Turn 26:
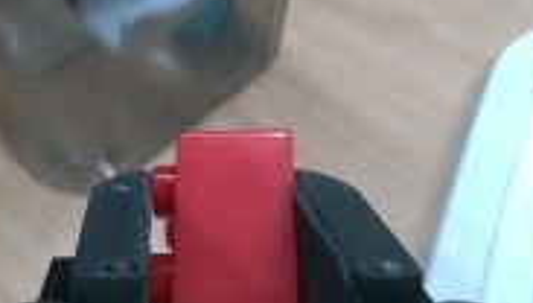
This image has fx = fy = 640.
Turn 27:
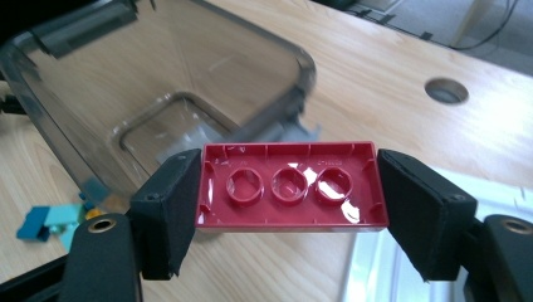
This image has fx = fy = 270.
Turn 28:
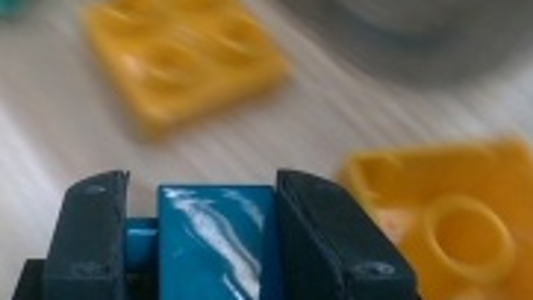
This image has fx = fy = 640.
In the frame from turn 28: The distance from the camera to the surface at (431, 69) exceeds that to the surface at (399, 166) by 2.6 cm.
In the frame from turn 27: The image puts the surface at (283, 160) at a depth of 10.2 cm.
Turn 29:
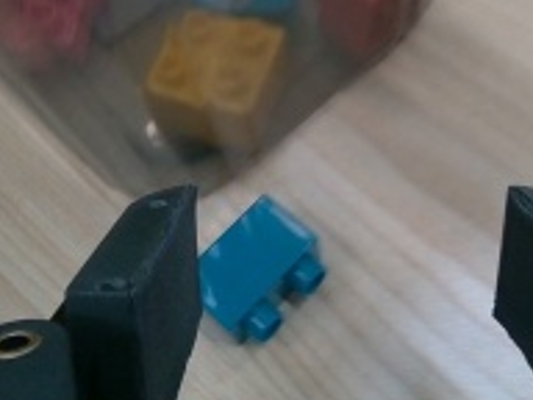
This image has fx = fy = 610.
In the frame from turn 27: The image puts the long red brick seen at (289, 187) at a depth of 9.6 cm.
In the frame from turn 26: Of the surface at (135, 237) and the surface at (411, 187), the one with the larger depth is the surface at (411, 187).
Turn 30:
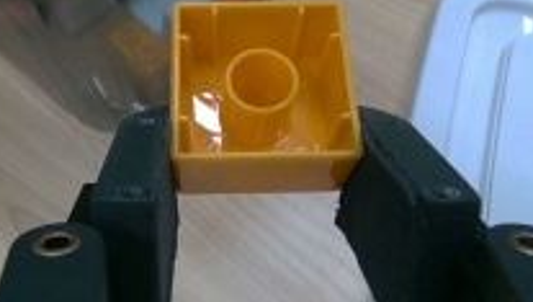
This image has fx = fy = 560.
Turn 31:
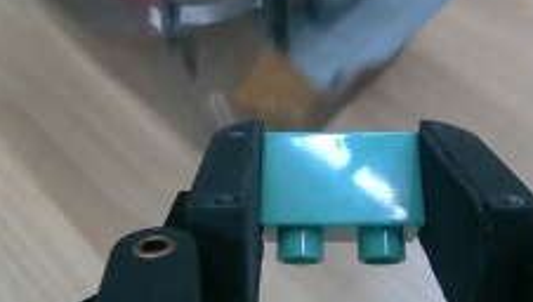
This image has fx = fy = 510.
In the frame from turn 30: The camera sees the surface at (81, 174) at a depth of 25.6 cm.
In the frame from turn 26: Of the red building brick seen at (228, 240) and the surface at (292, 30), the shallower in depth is the red building brick seen at (228, 240).
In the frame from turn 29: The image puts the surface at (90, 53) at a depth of 10.5 cm.
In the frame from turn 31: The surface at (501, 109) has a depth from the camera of 23.3 cm.
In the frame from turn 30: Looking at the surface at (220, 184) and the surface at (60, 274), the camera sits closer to the surface at (60, 274).
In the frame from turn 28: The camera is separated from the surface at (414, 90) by 14.6 cm.
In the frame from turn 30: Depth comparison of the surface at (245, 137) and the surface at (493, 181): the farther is the surface at (493, 181).
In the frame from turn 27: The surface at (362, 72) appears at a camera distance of 36.9 cm.
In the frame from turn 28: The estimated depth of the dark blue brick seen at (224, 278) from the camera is 8.1 cm.
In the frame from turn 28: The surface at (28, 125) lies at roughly 12.1 cm from the camera.
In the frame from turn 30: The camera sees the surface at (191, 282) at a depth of 23.4 cm.
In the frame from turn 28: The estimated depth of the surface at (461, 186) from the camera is 12.9 cm.
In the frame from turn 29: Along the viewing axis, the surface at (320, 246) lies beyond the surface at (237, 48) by 3.4 cm.
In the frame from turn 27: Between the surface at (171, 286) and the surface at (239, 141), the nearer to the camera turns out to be the surface at (239, 141).
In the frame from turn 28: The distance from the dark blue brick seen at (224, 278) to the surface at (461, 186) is 6.4 cm.
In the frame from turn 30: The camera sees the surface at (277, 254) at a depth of 23.9 cm.
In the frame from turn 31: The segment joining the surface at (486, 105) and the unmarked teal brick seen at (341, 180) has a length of 17.3 cm.
